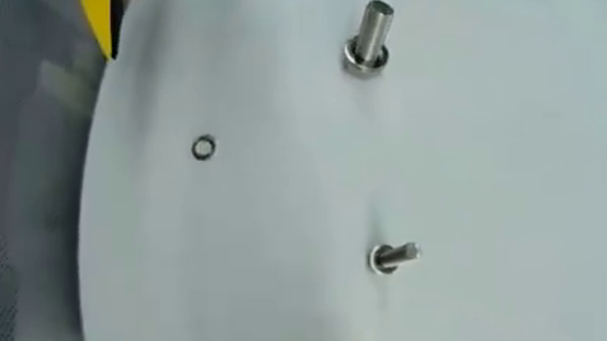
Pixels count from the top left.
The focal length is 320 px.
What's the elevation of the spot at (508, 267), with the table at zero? Roughly 0.000 m.
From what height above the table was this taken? Roughly 0.211 m.
